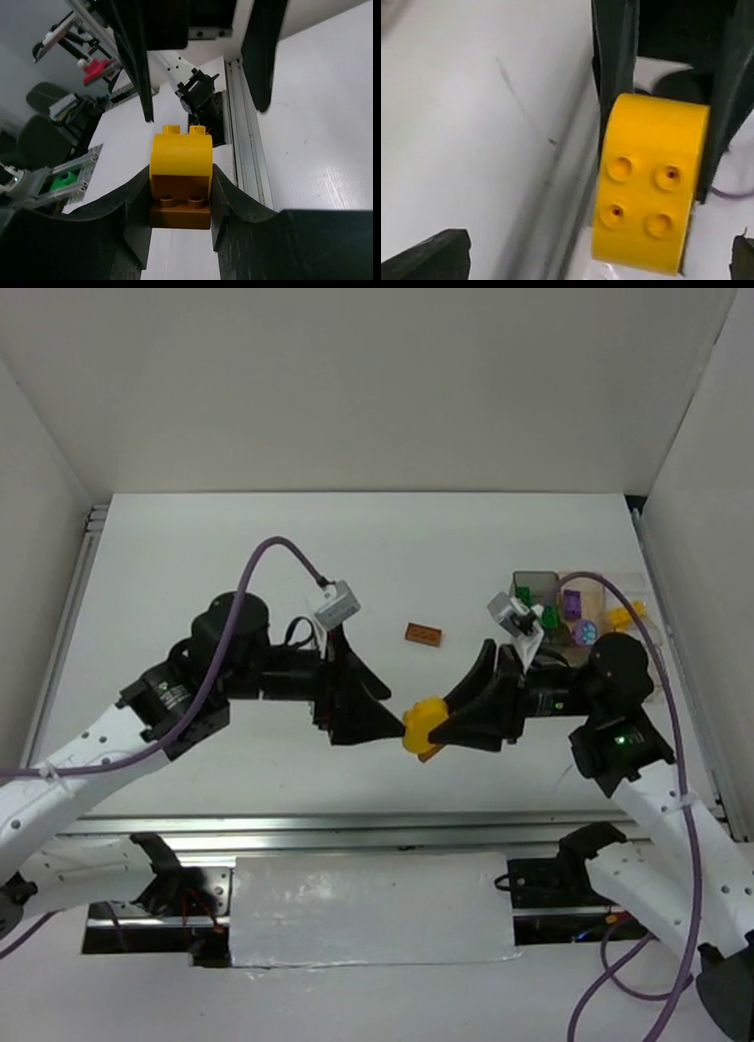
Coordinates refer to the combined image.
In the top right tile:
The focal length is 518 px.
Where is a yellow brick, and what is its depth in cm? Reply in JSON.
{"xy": [650, 183], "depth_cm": 17.1}
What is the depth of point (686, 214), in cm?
17.0
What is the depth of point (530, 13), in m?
0.602
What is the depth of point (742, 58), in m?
0.183
